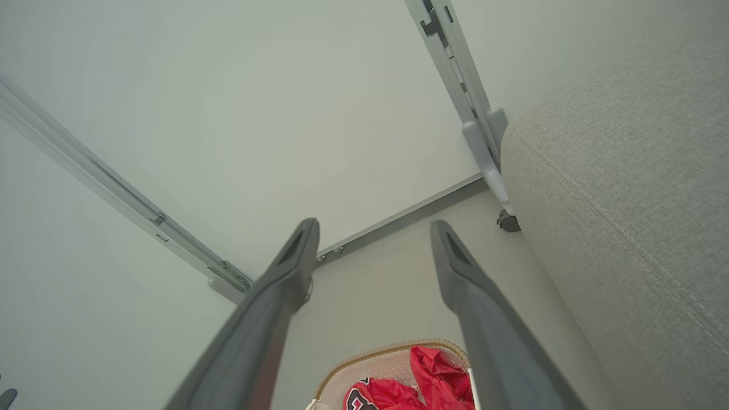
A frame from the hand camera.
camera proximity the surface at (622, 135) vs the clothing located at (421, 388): the surface at (622, 135)
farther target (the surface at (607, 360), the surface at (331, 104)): the surface at (331, 104)
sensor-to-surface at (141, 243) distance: 80 cm
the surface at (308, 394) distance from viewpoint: 69 cm
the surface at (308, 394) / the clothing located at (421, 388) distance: 39 cm
